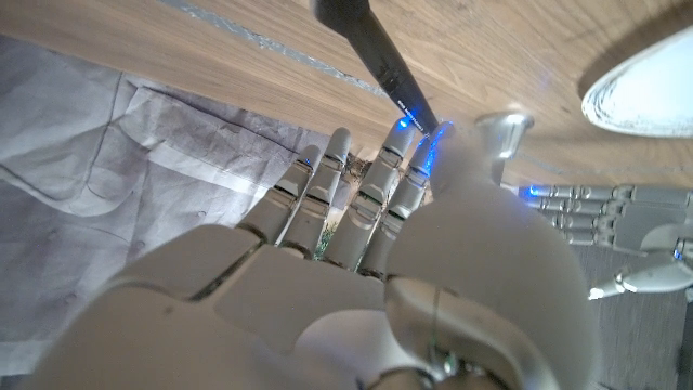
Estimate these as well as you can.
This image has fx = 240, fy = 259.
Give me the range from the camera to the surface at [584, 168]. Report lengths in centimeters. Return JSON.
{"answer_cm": 52.6}

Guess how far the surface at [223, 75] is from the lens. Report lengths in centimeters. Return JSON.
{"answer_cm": 34.7}

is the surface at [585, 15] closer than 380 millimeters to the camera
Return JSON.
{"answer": true}

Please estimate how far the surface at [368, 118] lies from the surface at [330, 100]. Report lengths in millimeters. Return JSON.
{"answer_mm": 82}

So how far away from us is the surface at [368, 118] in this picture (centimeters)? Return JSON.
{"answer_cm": 42.9}

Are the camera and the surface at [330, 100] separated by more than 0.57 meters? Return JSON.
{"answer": false}

